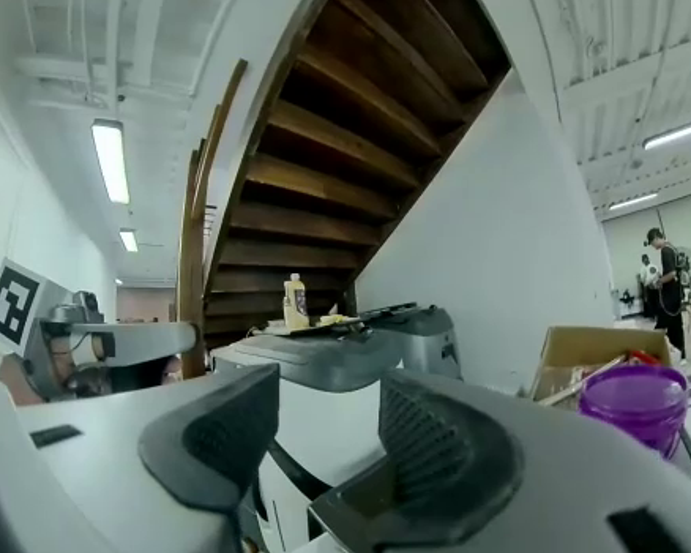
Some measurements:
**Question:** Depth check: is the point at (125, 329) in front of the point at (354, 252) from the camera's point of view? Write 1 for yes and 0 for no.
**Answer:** 1

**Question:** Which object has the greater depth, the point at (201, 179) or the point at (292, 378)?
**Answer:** The point at (201, 179)

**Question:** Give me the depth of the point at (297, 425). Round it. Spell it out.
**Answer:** Fifty-nine centimetres

